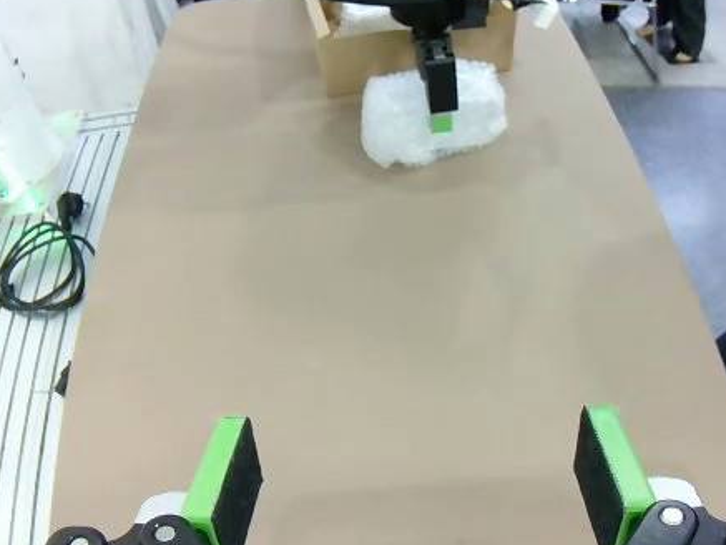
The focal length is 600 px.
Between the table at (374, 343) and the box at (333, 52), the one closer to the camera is the table.
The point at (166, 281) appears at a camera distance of 57.6 cm.
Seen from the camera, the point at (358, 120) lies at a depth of 69.2 cm.
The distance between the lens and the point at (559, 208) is 59.0 cm.
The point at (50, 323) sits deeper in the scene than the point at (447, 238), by 13.6 cm.
